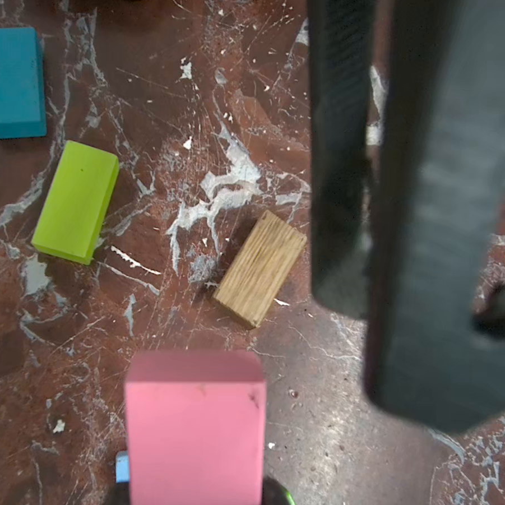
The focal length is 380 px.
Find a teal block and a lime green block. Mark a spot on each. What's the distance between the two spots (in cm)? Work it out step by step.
Teal block: at (15, 108), depth ~ 21.6 cm
Lime green block: at (86, 175), depth ~ 21.1 cm
Difference in the image plane ~ 5.6 cm
Depth difference = 21.6 - 21.1 = 0.5 cm
Distance = sqrt(difference in the image plane**2 + depth difference**2) = sqrt(5.6**2 + 0.5**2) = 5.6 cm
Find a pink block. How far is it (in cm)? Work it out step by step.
Location: (194, 393)
Edge pixels: (130, 488), (261, 486)
Span in pixels = sqrt((261 - 130)**2 + (488 - 486)**2) = 131 px
Real span ~ 2.7 cm
Depth = focal length * real span / span in pixels = 380 * 2.7 / 131 = 7.8 cm
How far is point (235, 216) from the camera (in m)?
0.23
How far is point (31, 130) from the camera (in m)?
0.22
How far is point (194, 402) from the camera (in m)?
0.07
